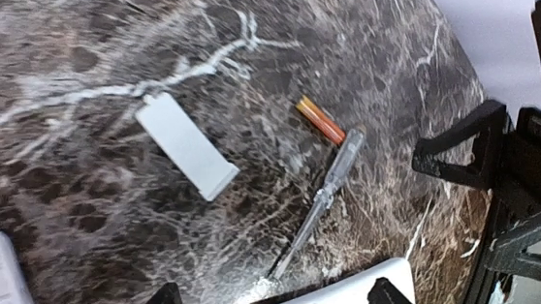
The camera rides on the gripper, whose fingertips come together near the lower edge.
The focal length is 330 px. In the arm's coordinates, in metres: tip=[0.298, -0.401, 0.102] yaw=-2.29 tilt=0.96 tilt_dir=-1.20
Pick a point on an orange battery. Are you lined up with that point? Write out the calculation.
Orange battery: pixel (306, 106)
Going straight down, the gripper lands at: (188, 278)
Error right in the image ~ 0.075 m
Error up in the image ~ 0.111 m
Image right, in the arm's axes = (cos(yaw), sin(yaw)) = (cos(-2.29), sin(-2.29)) = (-0.659, -0.752)
Image up, in the arm's axes = (-sin(yaw), cos(yaw)) = (0.752, -0.659)
Move = error right * image right + error up * image up = 0.075 * (-0.659, -0.752) + 0.111 * (0.752, -0.659) = (0.034, -0.130) m
Goal = tip + move = (0.298, -0.401) + (0.034, -0.130) = (0.332, -0.531) m
Length of the move = sqrt(0.034**2 + (-0.130)**2) = 0.134 m
Lined up (within 0.02 m)? 0.134 >= 0.02, so no
